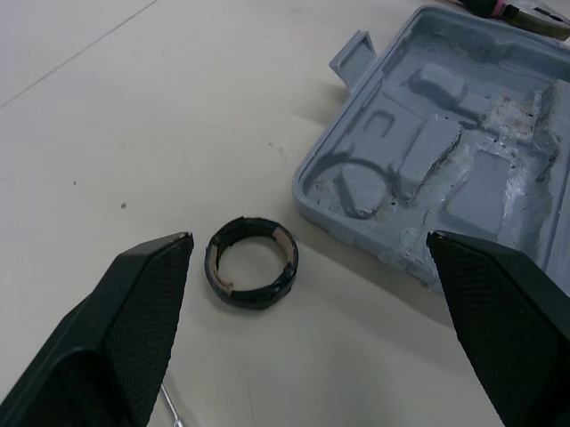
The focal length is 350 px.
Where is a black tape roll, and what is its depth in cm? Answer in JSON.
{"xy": [260, 298], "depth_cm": 14.6}
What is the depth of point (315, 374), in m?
0.138
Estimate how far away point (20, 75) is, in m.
0.243
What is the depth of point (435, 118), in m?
0.192
